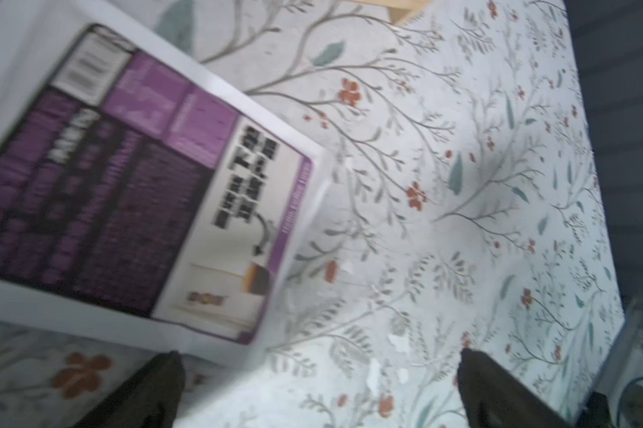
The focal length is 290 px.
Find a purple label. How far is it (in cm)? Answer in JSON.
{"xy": [149, 90], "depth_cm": 11.0}
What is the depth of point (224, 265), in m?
0.120
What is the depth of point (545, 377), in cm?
26.2
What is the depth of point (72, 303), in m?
0.091
